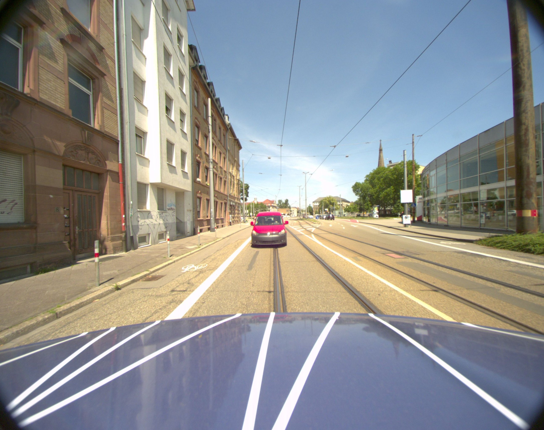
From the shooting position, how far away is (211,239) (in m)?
13.9

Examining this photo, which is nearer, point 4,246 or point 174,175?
point 4,246

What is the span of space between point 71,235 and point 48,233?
101 centimetres

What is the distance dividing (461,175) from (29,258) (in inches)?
1008

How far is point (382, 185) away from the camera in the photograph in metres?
71.6

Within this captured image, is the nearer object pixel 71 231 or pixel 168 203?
pixel 71 231

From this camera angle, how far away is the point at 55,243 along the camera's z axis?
5.85m

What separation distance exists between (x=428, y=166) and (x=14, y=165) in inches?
1253

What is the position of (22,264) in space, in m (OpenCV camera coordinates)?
(-6.57, 1.24, 5.00)

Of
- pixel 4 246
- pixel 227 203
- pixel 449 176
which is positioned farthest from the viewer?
pixel 227 203

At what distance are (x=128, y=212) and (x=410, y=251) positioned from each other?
12560mm

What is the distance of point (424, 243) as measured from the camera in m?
10.4

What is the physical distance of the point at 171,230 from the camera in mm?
12485

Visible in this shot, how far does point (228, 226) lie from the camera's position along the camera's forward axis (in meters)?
28.0

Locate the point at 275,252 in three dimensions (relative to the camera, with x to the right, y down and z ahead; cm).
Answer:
(12, 164, 887)

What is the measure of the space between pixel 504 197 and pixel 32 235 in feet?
74.7

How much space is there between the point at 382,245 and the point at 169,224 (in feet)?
41.2

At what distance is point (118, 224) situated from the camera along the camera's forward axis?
8274mm

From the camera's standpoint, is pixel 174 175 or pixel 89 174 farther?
pixel 174 175

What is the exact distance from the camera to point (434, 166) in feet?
68.7

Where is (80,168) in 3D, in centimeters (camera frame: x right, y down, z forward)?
(-676, -172, 670)

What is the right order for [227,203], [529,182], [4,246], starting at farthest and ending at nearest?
[227,203] → [529,182] → [4,246]

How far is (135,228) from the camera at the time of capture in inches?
364
